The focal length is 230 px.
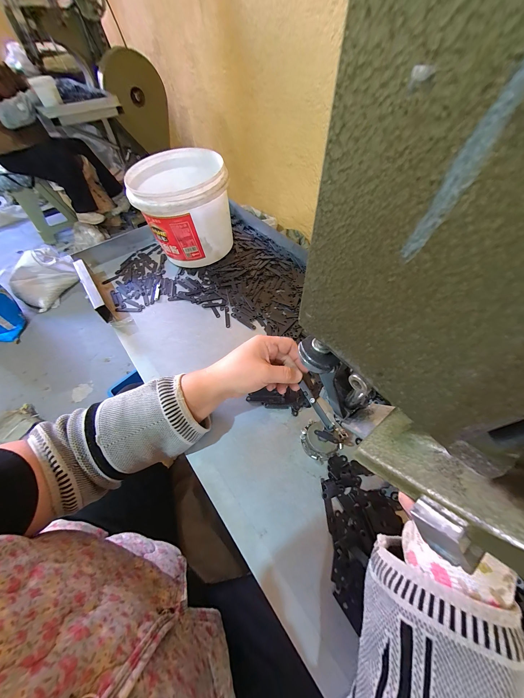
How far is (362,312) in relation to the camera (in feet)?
0.275

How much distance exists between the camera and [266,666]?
31.4cm

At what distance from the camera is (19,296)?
5.003 feet

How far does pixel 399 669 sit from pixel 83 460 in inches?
12.70

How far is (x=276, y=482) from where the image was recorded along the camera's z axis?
290 millimetres

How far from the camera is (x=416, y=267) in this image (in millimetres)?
61

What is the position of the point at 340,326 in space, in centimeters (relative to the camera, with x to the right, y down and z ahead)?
(3.3, -1.0, 9.8)

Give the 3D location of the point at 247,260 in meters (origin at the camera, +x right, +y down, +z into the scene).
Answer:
(-0.031, -0.195, 0.517)

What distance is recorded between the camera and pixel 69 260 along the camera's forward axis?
1573 mm

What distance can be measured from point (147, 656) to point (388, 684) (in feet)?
0.585

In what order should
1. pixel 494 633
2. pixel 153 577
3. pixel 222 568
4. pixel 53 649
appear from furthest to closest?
pixel 222 568, pixel 153 577, pixel 53 649, pixel 494 633

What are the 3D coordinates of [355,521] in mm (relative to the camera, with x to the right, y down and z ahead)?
(104, 193, 263)

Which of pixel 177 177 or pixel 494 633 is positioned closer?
pixel 494 633

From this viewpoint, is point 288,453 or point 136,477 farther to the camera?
point 136,477

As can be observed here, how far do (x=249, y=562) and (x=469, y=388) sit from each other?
0.952 feet

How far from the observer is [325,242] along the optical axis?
0.080 metres

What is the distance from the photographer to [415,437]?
13.6 centimetres

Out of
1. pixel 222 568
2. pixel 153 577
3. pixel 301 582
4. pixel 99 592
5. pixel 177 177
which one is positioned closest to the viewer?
pixel 99 592

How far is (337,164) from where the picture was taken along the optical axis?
0.062 meters

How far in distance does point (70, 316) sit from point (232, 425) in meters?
1.764

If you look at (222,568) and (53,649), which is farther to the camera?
(222,568)

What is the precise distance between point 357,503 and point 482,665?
0.462 feet

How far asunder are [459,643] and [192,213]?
0.554 metres
